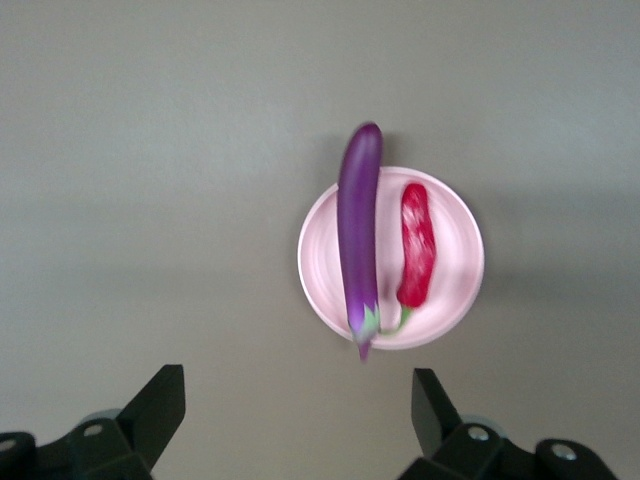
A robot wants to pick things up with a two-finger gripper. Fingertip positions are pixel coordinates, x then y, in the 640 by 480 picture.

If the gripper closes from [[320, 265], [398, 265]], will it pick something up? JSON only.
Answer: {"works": true}

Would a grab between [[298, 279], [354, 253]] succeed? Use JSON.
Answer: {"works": false, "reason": "finger_hits_object"}

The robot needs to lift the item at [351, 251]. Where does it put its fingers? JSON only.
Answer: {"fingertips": [[330, 249], [385, 249]]}

